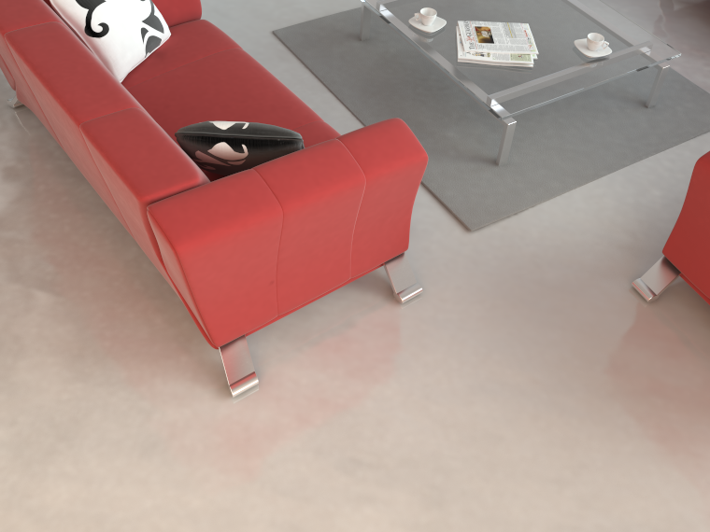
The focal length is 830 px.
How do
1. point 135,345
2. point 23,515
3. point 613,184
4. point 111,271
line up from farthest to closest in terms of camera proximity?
point 613,184
point 111,271
point 135,345
point 23,515

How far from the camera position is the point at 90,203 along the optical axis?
131 inches

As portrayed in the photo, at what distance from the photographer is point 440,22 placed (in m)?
3.85

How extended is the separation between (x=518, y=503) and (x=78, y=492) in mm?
1319

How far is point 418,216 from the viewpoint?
3388mm

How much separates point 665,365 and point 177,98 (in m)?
2.07

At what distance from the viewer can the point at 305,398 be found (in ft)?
9.03

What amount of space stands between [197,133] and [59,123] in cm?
59

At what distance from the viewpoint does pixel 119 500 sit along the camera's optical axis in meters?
2.48

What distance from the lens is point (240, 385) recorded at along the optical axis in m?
2.73

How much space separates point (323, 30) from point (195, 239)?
7.76 feet

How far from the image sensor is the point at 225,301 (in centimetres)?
257

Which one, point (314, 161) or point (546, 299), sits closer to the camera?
point (314, 161)

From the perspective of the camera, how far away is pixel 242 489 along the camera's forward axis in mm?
2517

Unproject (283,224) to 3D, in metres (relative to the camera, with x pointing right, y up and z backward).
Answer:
(-0.21, 0.12, -2.45)

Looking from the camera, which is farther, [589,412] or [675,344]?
[675,344]

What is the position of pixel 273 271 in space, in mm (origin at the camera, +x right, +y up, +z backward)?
(-257, -16, -2628)

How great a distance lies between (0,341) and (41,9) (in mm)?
1164

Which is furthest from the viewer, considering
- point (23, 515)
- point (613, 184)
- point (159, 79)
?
point (613, 184)

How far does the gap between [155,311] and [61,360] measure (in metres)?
0.35

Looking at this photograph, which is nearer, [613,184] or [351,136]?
[351,136]

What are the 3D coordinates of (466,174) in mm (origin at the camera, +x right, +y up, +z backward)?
(484, 399, -3570)

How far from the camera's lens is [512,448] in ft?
8.72
